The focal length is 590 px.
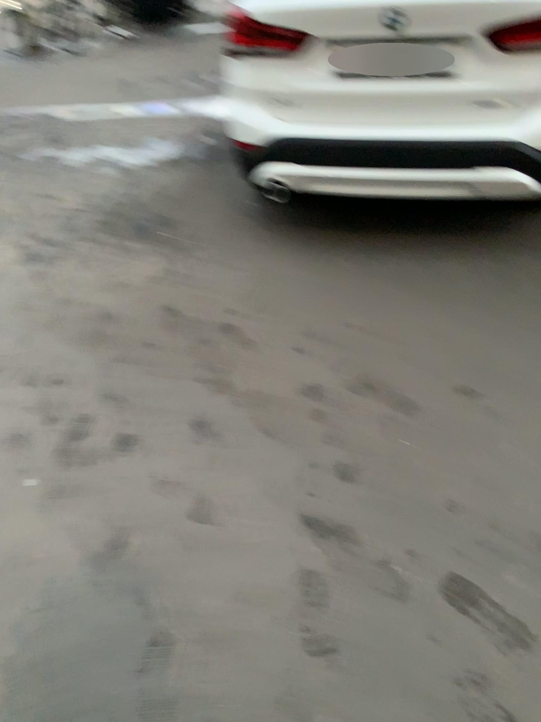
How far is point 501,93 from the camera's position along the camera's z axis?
2461mm

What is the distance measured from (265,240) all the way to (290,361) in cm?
107

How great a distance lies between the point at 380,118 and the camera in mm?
2574

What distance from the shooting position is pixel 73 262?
2.93 m

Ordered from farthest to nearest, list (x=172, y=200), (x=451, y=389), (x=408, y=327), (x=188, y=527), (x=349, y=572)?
(x=172, y=200) > (x=408, y=327) > (x=451, y=389) > (x=188, y=527) > (x=349, y=572)

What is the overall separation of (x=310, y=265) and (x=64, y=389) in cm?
127

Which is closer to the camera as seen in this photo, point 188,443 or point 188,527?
point 188,527

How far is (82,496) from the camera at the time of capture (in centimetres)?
171

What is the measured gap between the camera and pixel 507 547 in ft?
4.92

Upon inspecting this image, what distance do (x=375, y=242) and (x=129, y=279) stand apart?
1217 millimetres

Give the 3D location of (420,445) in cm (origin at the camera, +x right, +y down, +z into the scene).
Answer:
(46, 28, 180)

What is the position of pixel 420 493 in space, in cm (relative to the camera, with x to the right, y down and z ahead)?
(42, 39, 165)

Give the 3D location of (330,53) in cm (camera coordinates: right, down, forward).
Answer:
(26, -128, 253)

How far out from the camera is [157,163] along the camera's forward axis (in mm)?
4148

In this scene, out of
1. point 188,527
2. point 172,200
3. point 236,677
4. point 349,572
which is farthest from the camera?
point 172,200

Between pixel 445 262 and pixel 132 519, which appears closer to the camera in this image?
pixel 132 519

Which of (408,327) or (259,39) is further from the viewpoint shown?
(259,39)

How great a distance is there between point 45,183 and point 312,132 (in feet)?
6.89

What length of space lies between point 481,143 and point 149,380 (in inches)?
67.0

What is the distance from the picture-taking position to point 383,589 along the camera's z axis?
1.42 metres

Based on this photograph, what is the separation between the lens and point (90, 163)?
4.21 m

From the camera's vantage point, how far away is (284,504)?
1644 millimetres

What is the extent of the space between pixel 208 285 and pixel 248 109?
32.9 inches
